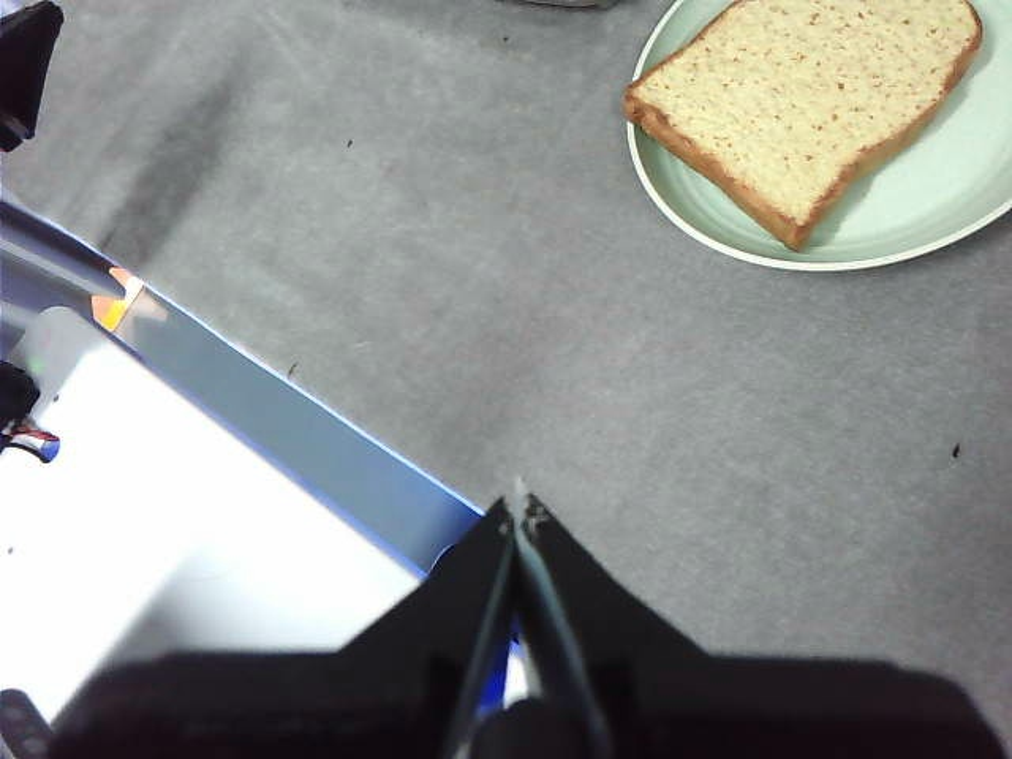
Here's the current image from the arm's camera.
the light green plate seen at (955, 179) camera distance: 32.3 centimeters
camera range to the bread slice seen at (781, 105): 33.7 centimeters
